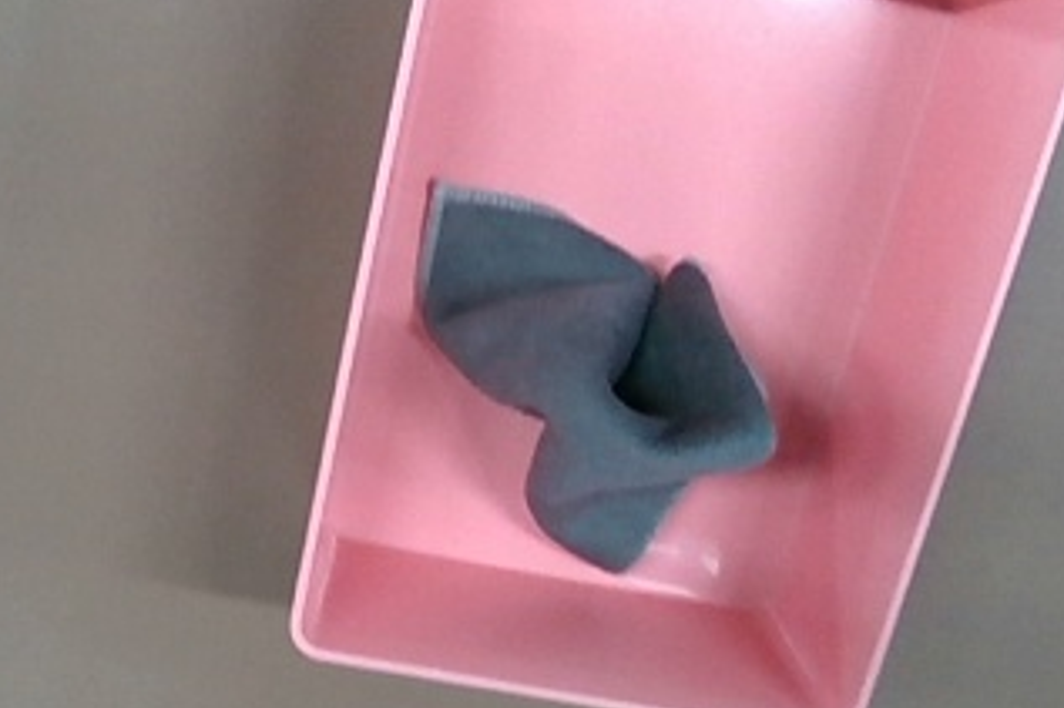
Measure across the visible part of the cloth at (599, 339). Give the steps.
Real size ≈ 10.6 cm
Edge pixels: (497, 398), (707, 279)
Size in pixels = √((707 − 497)² + (398 − 279)²) = 241 px
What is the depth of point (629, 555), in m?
0.594
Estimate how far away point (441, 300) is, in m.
0.589
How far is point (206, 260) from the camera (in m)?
0.583
